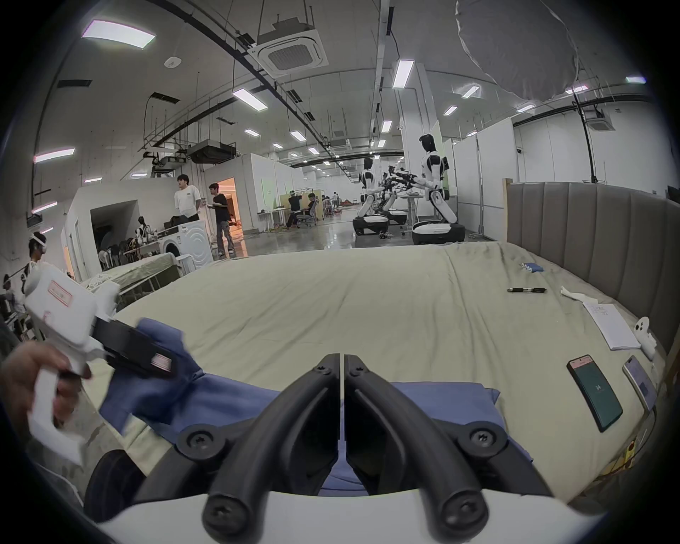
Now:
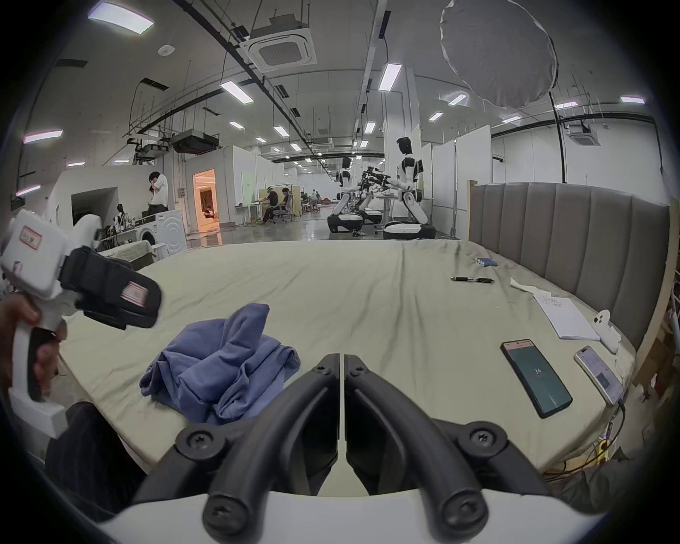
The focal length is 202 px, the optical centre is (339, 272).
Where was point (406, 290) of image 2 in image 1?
[470, 307]
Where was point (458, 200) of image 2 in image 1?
[484, 196]
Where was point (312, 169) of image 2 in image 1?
[330, 172]
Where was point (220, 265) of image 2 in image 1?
[256, 281]
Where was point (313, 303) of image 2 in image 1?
[378, 329]
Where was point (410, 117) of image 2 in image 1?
[426, 113]
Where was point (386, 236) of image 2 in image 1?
[417, 238]
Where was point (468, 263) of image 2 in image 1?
[517, 270]
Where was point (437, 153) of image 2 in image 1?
[459, 149]
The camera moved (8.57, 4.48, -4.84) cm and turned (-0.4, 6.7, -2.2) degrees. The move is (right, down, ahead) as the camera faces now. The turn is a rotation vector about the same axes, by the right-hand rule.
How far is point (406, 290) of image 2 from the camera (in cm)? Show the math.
In image 1: (470, 307)
Lens distortion: too large to triangulate
Depth by eye ~ 49.0 cm
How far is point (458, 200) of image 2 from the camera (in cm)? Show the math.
In image 1: (484, 196)
Lens distortion: too large to triangulate
Depth by eye ~ 285.6 cm
